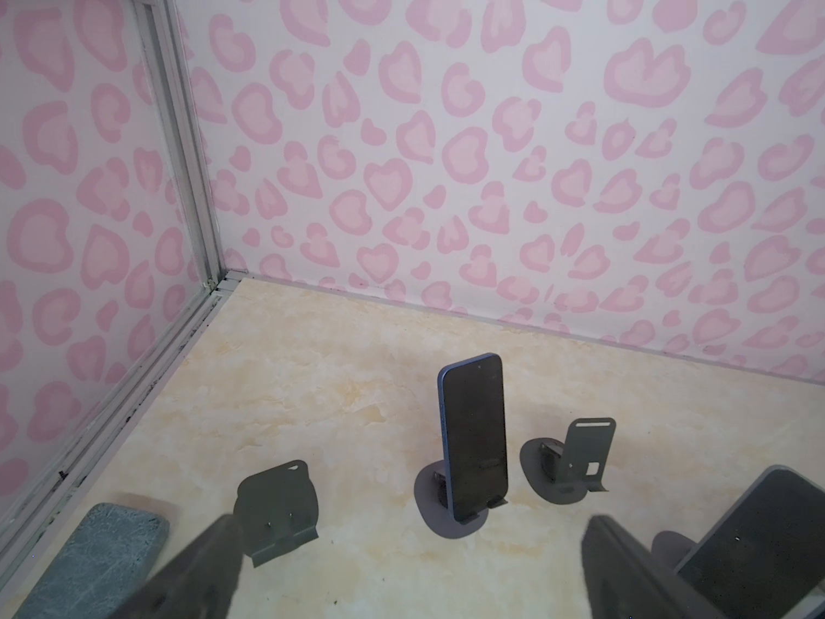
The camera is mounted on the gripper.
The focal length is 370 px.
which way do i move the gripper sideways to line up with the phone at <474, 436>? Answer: Right.
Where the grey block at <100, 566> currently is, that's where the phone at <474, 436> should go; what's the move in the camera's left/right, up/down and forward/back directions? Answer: 313 mm left, 87 mm down, 46 mm back.
